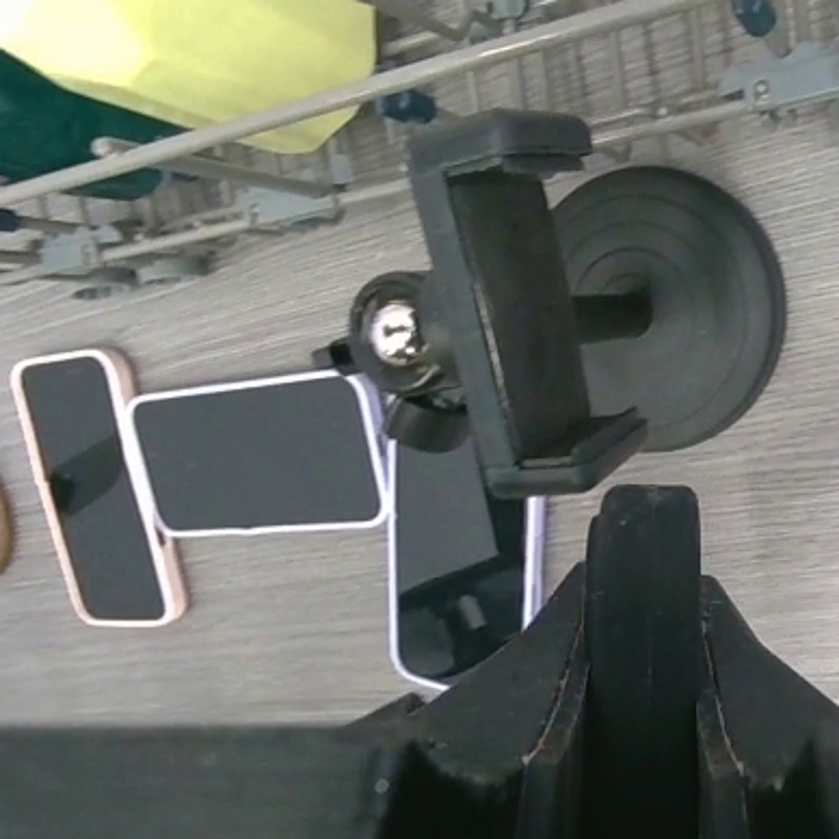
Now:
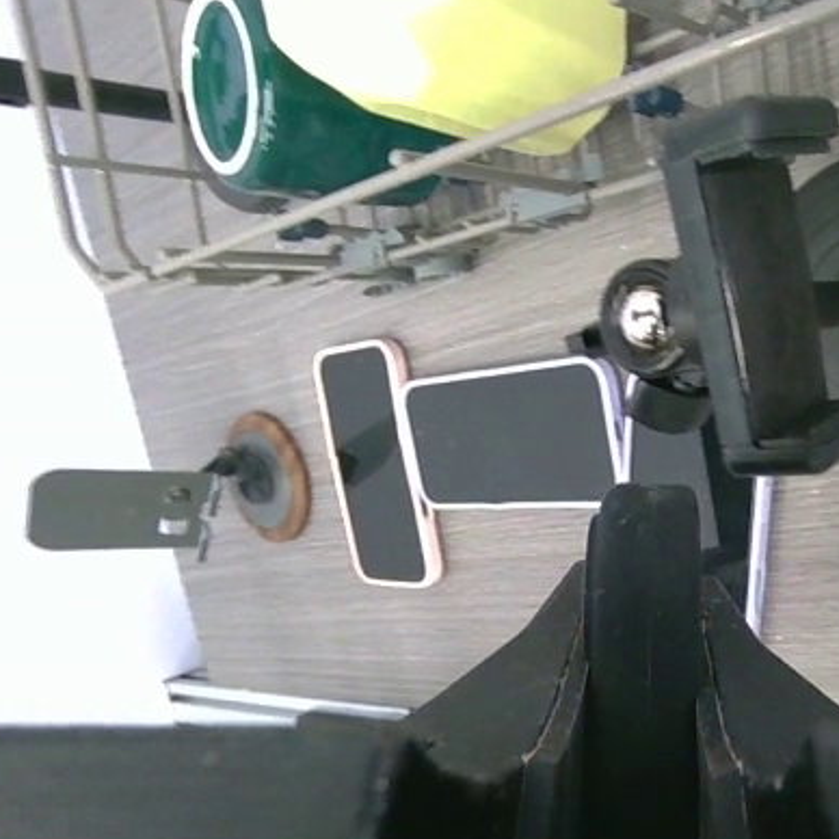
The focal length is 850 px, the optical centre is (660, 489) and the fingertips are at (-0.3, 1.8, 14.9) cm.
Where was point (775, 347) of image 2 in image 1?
[534, 365]
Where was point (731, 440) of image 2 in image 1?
[494, 460]
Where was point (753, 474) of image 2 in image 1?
[520, 494]
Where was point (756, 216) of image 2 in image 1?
[510, 232]
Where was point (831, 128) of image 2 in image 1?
[584, 147]
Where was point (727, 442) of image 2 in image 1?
[490, 462]
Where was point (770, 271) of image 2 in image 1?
[527, 288]
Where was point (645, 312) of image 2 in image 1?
[397, 328]
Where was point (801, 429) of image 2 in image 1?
[564, 448]
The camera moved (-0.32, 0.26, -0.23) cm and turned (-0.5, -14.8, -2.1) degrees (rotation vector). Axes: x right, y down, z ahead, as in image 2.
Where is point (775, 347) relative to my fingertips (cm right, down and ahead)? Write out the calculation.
Match in image 1: (534, 365)
Lens distortion: small
With the camera's turn undone = (534, 365) rotated by (0.5, 14.8, 2.1) degrees = (760, 357)
Disparity in x = 760 - 775 = -15 px
Pixels from centre = 760 - 660 = 100 px
Depth = (focal length * move right - pixels from centre * move ahead) / disparity = (850 * (-0.32) - 100 * (-0.23)) / (-15) = (-272 - (-23)) / (-15) = -249 / (-15) = 16.6 cm
Right of the camera = (x - centre x) * depth / focal length = (775 - 660) * 16.6 / 850 = 2.2 cm
Down from the camera = (y - centre y) * depth / focal length = (347 - 489) * 16.6 / 850 = -2.8 cm
Offset = (right, down, depth) - fingertips = (2.2, -2.8, 16.6) - (-0.3, 1.8, 14.9) = (2.5, -4.6, 1.7) cm
Between the fingers? no
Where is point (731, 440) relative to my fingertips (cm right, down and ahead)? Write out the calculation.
Match in image 1: (494, 460)
Lens distortion: small
With the camera's turn undone = (494, 460) rotated by (0.5, 14.8, 2.1) degrees = (717, 451)
Disparity in x = 717 - 731 = -14 px
Pixels from centre = 717 - 660 = 57 px
Depth = (focal length * move right - pixels from centre * move ahead) / disparity = (850 * (-0.32) - 57 * (-0.23)) / (-14) = (-272 - (-13.11)) / (-14) = -258.89 / (-14) = 18.5 cm
Right of the camera = (x - centre x) * depth / focal length = (731 - 660) * 18.5 / 850 = 1.5 cm
Down from the camera = (y - centre y) * depth / focal length = (440 - 489) * 18.5 / 850 = -1.1 cm
Offset = (right, down, depth) - fingertips = (1.5, -1.1, 18.5) - (-0.3, 1.8, 14.9) = (1.8, -2.9, 3.6) cm
Between the fingers? no
